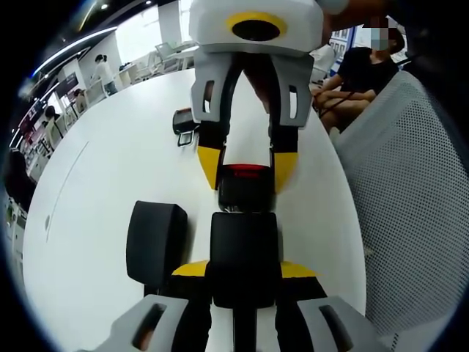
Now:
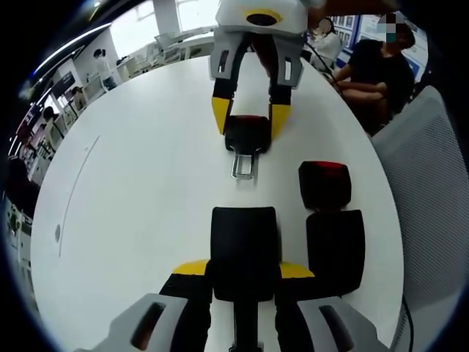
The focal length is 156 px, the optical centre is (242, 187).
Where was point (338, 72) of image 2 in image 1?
[327, 82]
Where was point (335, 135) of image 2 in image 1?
hidden
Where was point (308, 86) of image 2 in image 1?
hidden
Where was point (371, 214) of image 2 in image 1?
[317, 223]
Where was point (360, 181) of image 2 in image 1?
[305, 186]
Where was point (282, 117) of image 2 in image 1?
moved
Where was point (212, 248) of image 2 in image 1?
on the gripper
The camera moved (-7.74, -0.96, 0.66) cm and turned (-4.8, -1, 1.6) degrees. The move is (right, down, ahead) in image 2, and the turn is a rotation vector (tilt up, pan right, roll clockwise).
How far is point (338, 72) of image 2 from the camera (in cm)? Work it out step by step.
Same point in image 1: (327, 82)
Lens distortion: too large to triangulate
Depth by eye ≈ 64.2 cm
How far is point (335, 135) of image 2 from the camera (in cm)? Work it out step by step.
Same point in image 1: hidden, so can't triangulate
Depth by eye ≈ 19.6 cm
